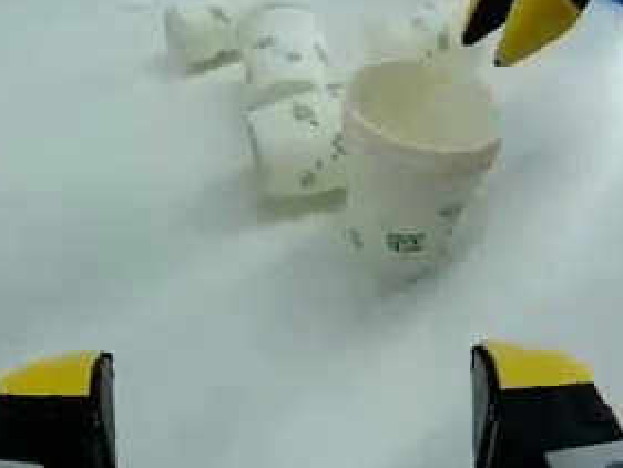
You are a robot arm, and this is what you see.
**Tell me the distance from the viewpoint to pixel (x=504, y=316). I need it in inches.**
9.2 inches

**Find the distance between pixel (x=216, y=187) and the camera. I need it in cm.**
28.7 centimetres

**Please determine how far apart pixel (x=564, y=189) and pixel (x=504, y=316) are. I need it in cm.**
12.4 centimetres

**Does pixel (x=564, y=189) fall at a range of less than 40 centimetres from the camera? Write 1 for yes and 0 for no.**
1

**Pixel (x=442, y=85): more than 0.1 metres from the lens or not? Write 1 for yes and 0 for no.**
1

